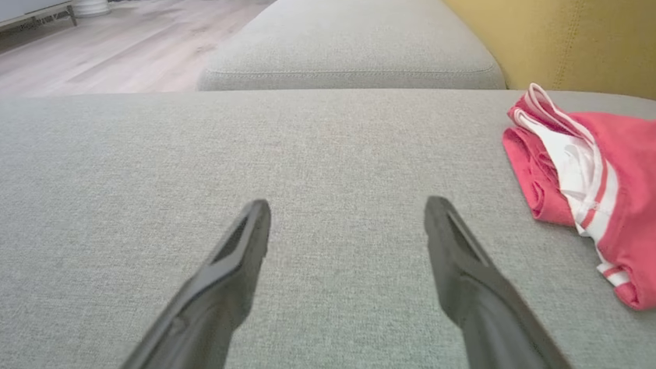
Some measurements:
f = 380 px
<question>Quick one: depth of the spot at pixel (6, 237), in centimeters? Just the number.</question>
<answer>25</answer>
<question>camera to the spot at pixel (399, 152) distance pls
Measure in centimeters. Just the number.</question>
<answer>31</answer>
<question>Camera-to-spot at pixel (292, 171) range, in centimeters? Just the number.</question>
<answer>29</answer>
